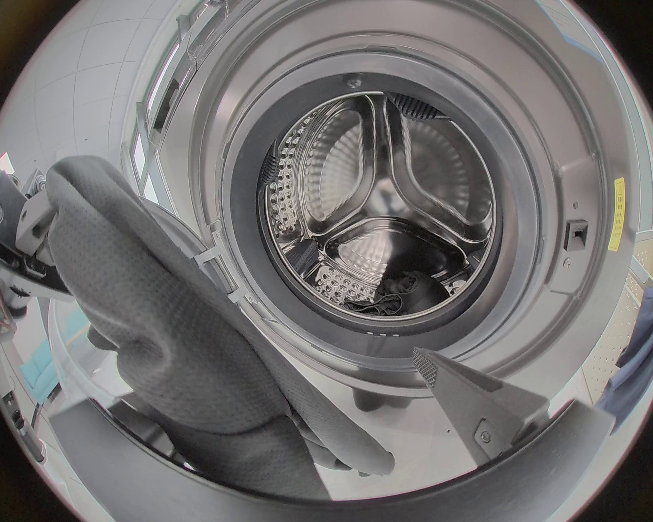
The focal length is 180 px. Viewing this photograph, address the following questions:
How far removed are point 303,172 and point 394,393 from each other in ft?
1.687

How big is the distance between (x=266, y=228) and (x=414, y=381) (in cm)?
31.8

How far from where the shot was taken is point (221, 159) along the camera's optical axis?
0.162 m

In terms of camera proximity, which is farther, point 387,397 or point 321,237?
point 321,237

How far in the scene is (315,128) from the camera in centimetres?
36.8

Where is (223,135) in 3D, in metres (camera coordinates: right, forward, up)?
(-0.111, 0.149, 0.135)

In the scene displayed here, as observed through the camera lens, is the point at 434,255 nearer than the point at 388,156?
No

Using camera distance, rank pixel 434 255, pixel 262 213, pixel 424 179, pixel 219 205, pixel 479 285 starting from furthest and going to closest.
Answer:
pixel 434 255 > pixel 424 179 > pixel 262 213 > pixel 219 205 > pixel 479 285

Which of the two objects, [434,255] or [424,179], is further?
[434,255]

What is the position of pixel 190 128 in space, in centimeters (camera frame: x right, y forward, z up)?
(-16.4, 14.8, 16.0)

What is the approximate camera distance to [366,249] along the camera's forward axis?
0.474 meters

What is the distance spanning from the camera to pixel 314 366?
28.5cm

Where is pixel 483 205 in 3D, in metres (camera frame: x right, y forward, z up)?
(0.334, 0.289, 0.118)

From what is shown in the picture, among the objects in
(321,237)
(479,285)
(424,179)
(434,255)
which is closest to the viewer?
(479,285)

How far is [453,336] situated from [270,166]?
0.936 feet

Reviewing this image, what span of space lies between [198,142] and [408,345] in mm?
366

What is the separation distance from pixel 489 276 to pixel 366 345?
0.582 ft

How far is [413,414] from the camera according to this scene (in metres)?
0.216

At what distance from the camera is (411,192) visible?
33.7cm

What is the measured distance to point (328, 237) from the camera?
50.0 cm

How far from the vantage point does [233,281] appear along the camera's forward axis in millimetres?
263

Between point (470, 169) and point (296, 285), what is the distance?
41.2 centimetres

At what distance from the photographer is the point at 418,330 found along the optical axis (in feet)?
0.699
